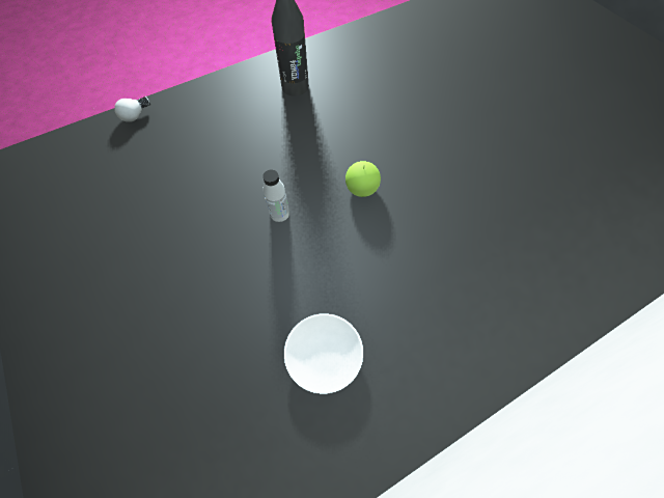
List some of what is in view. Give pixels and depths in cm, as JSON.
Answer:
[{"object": "bottle", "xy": [275, 196], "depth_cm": 75.8}, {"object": "bulb", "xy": [130, 108], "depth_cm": 95.2}, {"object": "bowl", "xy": [324, 353], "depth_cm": 69.6}]

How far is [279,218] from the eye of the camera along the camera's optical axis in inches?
32.55

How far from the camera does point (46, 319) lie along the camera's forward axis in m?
0.74

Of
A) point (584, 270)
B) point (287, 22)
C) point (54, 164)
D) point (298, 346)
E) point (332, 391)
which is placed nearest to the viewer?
point (332, 391)

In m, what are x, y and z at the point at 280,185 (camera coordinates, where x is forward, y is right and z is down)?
(0.754, -0.102, -0.127)

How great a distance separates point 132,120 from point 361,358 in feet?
2.73

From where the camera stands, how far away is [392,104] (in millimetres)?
1010

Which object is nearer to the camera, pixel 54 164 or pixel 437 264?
pixel 437 264

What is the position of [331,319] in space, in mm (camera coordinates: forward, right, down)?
(705, -1, 130)

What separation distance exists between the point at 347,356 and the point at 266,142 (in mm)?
565

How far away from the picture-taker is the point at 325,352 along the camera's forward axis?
2.287ft

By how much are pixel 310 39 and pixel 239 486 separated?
3.774ft

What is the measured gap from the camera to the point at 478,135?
0.95m

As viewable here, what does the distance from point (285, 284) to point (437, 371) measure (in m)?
0.33

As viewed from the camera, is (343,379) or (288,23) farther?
(288,23)

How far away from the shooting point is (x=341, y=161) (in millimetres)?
919

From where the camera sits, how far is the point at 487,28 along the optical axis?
3.811 ft

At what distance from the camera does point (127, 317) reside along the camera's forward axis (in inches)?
29.06
